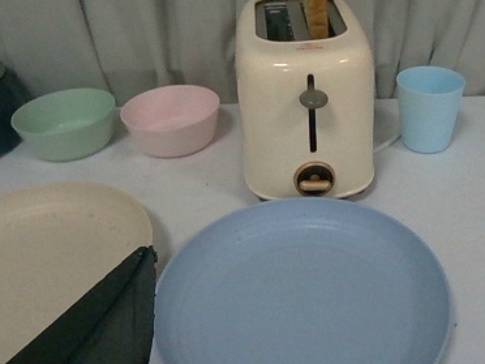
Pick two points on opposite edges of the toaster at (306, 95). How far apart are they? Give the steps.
Physical size ≈ 12.5 cm
Opposite edges: (239, 97), (373, 94)
Size in the image = √((373 − 239)² + (97 − 94)²) = 134 px
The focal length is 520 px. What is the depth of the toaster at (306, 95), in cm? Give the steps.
Distance from the camera = focal length × physical size / size in the image = 520 × 12.5 / 134 = 48.5 cm
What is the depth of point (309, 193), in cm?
50.8
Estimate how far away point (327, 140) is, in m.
0.485
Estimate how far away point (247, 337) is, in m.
0.391
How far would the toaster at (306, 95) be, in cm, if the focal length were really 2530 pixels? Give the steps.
Distance from the camera = focal length × physical size / size in the image = 2530 × 12.5 / 134 = 236.0 cm
